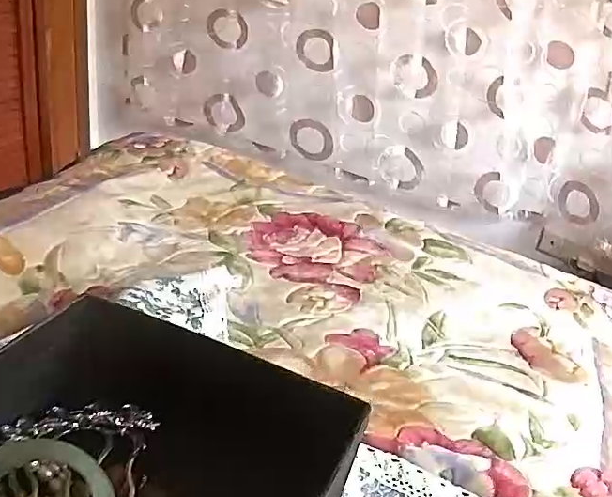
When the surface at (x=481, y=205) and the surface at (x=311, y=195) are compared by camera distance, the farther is the surface at (x=481, y=205).
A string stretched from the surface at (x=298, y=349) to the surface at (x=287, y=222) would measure 43.9 cm.
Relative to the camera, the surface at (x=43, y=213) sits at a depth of 94.5 cm.
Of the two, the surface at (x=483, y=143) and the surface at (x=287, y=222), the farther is the surface at (x=483, y=143).
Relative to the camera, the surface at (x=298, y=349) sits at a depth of 78.1 cm.
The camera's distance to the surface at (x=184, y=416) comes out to 21.5 cm.
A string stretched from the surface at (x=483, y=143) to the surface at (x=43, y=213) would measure 143.9 cm.
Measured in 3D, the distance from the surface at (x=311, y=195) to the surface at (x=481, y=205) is 88.7 cm.
